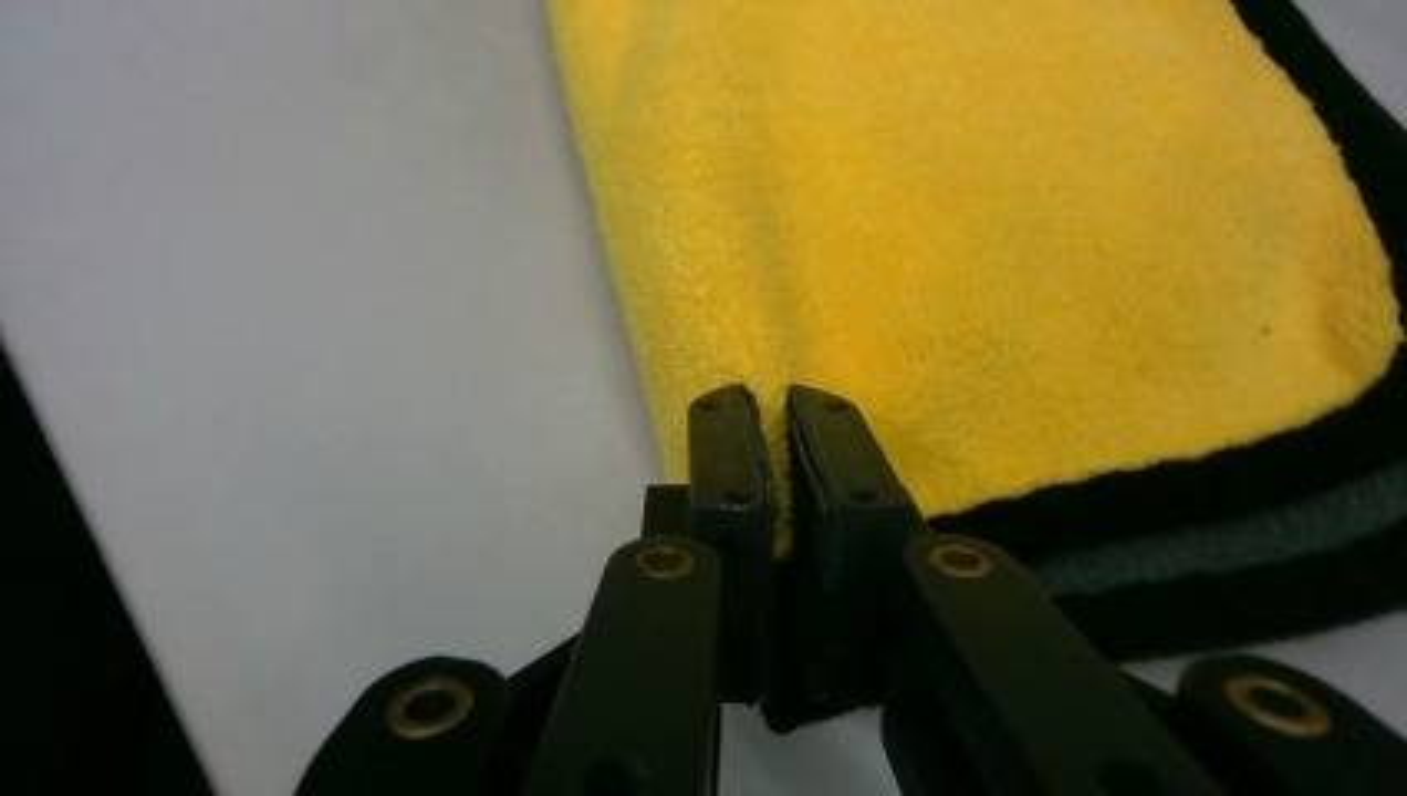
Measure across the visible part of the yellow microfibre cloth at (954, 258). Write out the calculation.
Real size ~ 15.0 cm
Edge pixels: (612, 258), (1385, 258)
Size in the image = 1385 - 612 = 773 px
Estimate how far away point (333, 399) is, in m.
0.151
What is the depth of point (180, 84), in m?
0.197
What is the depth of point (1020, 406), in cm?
13.3
